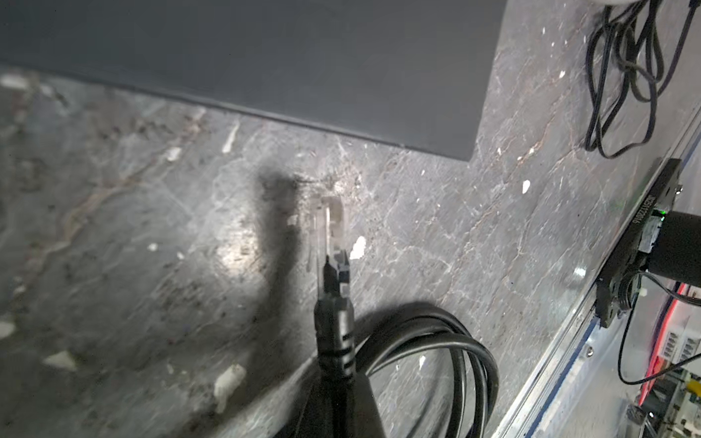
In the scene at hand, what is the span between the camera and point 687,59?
324mm

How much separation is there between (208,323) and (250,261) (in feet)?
0.057

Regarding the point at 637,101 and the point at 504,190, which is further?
the point at 637,101

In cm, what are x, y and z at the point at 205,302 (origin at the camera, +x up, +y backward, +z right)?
(-1.9, -8.1, -3.5)

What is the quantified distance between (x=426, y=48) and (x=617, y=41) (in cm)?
17.4

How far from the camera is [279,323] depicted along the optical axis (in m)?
0.096

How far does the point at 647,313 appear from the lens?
1.729ft

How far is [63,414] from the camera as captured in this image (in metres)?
0.067

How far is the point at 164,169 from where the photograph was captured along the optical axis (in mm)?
68

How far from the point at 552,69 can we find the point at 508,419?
0.714 feet

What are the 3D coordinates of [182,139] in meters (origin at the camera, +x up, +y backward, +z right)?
(0.016, -0.069, -0.035)

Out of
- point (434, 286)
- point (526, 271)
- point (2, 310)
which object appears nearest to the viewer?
point (2, 310)

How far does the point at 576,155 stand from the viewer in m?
0.207

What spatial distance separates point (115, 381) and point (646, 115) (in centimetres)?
37.9

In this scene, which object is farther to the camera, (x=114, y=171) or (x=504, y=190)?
(x=504, y=190)

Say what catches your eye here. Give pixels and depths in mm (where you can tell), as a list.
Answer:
- switch [225,30]: 68 mm
- grey stone floor [96,263]: 64 mm
- loose coil [446,354]
- clear plug [327,230]

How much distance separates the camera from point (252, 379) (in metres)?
0.095

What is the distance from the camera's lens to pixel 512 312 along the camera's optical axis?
203 millimetres
